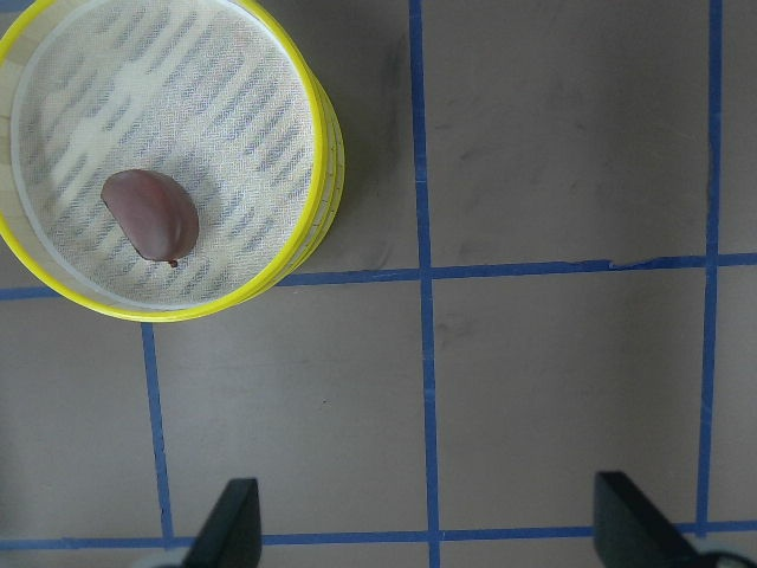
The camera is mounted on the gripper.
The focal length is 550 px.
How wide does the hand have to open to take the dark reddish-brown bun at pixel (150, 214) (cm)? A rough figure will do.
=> ~5 cm
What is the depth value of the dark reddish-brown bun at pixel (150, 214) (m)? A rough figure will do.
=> ~0.35 m
